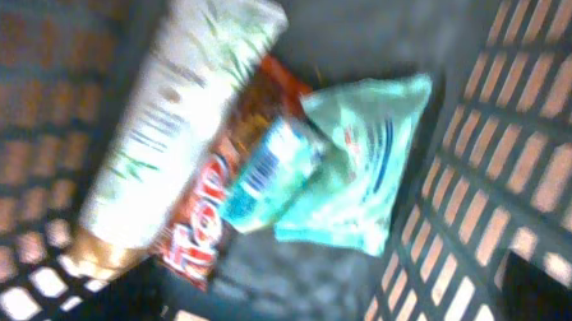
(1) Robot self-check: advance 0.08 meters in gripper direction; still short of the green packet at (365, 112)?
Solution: yes
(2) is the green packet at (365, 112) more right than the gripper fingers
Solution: yes
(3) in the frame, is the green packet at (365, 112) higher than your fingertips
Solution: yes
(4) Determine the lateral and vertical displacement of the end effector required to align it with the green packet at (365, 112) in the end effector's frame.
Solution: right: 0.020 meters, then down: 0.036 meters
